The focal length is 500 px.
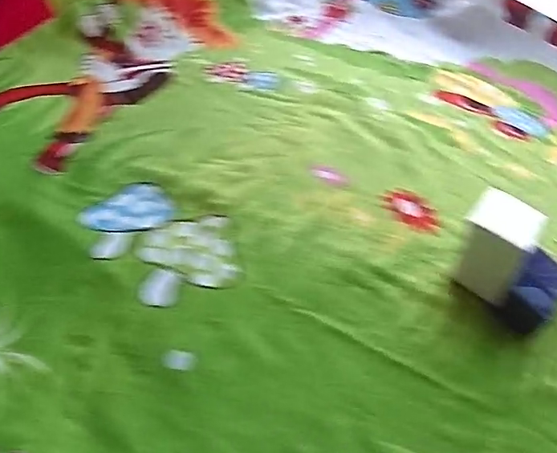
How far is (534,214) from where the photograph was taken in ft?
0.816

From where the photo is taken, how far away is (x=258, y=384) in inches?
8.49

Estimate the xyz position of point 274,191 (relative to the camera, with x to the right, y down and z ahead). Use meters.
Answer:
(-0.002, -0.022, 0.306)

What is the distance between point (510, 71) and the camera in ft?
1.567

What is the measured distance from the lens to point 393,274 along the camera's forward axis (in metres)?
0.269

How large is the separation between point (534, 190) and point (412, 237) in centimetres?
13.3

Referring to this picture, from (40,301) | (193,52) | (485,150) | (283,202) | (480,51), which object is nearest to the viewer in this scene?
(40,301)

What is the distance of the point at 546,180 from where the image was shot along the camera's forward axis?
35.7 cm

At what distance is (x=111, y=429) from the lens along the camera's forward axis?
0.193 meters

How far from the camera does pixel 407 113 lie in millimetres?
391

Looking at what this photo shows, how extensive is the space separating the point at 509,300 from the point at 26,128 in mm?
335

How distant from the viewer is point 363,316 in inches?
9.75

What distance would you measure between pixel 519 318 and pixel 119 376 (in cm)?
20.9

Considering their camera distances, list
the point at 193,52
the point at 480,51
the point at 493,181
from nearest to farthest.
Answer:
the point at 493,181 < the point at 193,52 < the point at 480,51

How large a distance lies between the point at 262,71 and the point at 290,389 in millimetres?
287

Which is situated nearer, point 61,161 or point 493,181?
point 61,161

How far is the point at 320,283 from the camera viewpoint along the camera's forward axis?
0.851 feet

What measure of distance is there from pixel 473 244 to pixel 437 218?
57mm

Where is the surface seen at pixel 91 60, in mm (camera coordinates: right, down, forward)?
(-155, -149, 390)

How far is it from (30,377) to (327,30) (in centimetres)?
43.3

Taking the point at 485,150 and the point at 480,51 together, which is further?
the point at 480,51

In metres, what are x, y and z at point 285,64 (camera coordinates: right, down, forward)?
(0.008, -0.146, 0.428)

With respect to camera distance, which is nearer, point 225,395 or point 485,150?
point 225,395
